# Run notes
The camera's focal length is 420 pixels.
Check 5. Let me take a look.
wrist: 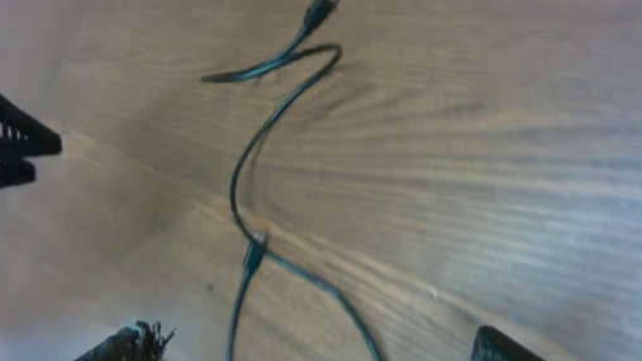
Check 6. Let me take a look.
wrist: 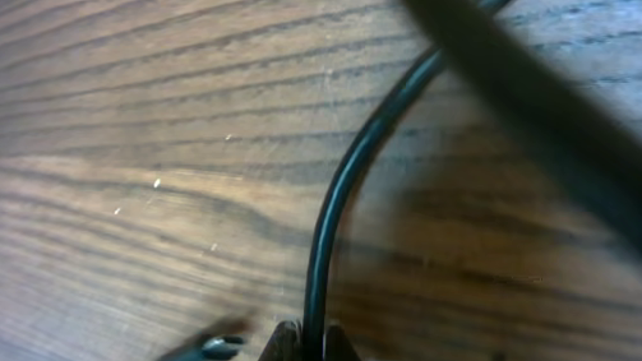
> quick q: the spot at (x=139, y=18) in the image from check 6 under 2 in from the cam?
No.
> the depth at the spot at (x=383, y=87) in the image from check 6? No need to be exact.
The camera is 4 in from the spot at (x=383, y=87) in the image from check 6.
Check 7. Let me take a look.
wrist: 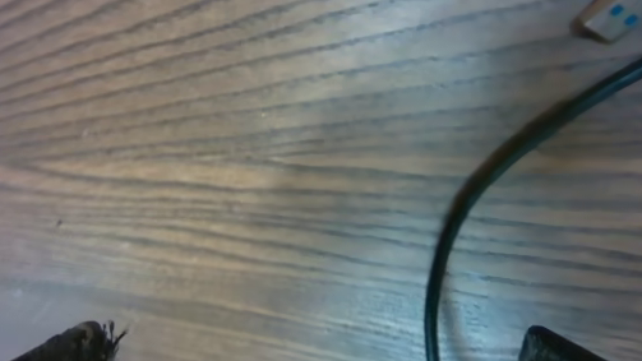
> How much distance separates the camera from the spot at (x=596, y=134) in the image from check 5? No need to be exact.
Close to 9 in.
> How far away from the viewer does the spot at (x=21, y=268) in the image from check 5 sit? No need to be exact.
The camera is 22 in from the spot at (x=21, y=268) in the image from check 5.
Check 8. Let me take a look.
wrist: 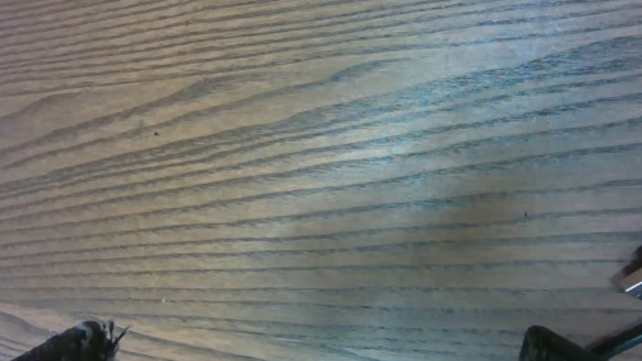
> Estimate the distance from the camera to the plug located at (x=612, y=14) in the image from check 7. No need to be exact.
I'd estimate 4 in.
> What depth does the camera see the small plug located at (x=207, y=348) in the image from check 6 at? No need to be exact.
Depth: 5 in.
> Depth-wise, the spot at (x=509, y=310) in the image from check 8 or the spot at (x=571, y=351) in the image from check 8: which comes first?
The spot at (x=571, y=351) in the image from check 8, it seems.
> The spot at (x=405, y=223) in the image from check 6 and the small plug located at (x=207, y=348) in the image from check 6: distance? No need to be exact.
Somewhere around 3 in.
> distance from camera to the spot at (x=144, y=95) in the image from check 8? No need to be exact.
Close to 8 in.
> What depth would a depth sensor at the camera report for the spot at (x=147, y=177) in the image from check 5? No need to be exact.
Somewhere near 17 in.
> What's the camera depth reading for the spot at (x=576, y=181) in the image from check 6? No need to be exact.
Its depth is about 3 in.
